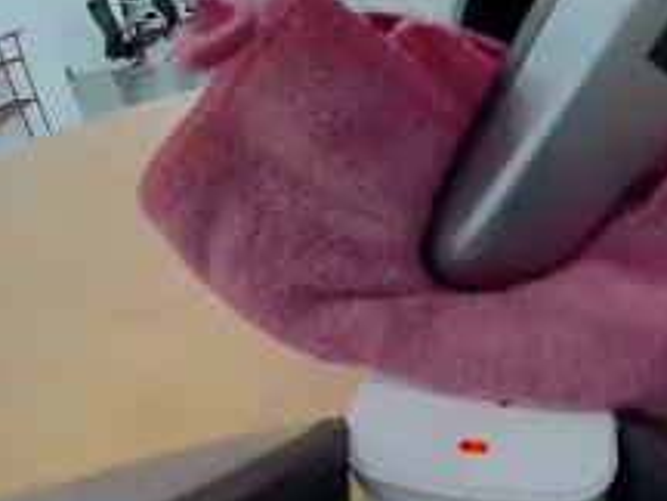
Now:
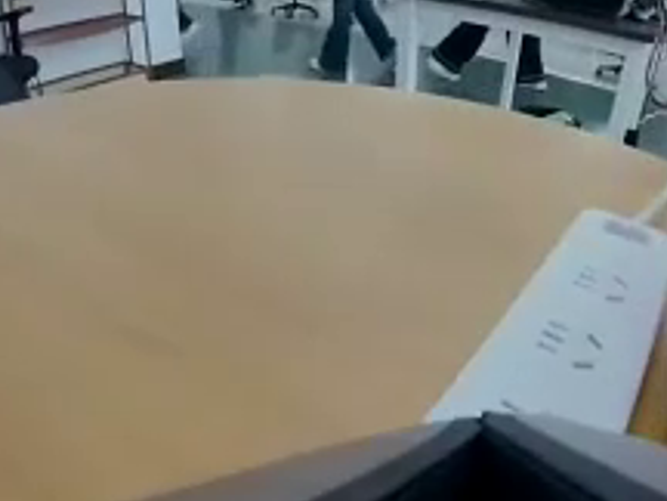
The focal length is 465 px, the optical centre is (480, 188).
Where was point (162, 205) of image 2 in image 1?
[49, 249]
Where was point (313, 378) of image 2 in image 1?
[215, 372]
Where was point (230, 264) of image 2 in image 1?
[119, 283]
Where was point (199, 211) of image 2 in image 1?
[86, 243]
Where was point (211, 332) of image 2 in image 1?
[105, 355]
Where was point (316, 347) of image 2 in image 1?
[216, 339]
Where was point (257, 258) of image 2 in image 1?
[147, 268]
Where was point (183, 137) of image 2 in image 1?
[67, 180]
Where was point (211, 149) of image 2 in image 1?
[95, 183]
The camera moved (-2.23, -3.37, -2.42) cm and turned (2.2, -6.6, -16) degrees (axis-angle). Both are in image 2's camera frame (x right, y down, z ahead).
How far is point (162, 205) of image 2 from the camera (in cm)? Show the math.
Match in image 1: (49, 249)
Lens distortion: too large to triangulate
Estimated depth ≈ 26.2 cm
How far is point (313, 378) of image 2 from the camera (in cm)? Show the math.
Match in image 1: (215, 372)
Lens distortion: too large to triangulate
Estimated depth ≈ 17.7 cm
